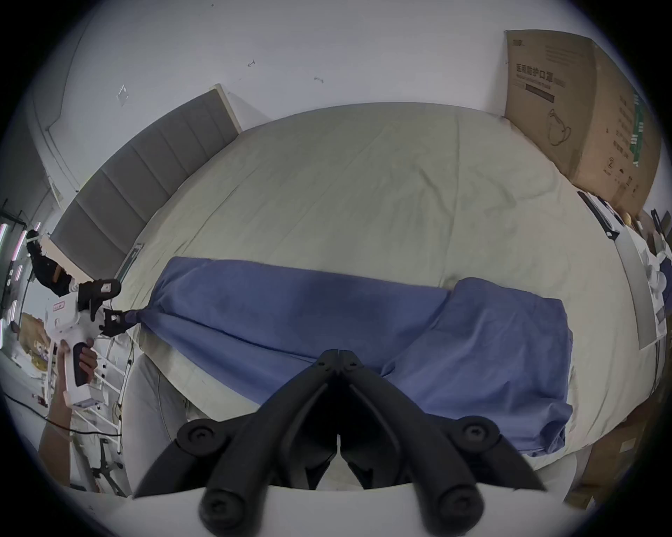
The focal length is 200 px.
Answer this for the image: the point at [478, 384] closer to the camera than the point at [462, 230]?
(1) Yes
(2) No

1

Where along the depth axis is the point at [489, 145], counting from the camera?
(1) 358 millimetres
(2) 644 millimetres

1

Find which of the point at [206, 138] and the point at [431, 422] lies farther from the camera.
(1) the point at [206, 138]
(2) the point at [431, 422]

1

Of the point at [231, 261] and the point at [344, 364], which has the smaller depth?
(1) the point at [344, 364]
(2) the point at [231, 261]

1

Could you work out the distance between the point at [344, 364] and the point at [206, 138]?
(1) 1729 millimetres
(2) 1198 millimetres

2

distance from the point at [489, 145] to the point at [231, 261]?
(1) 662 millimetres
(2) 358 millimetres

1

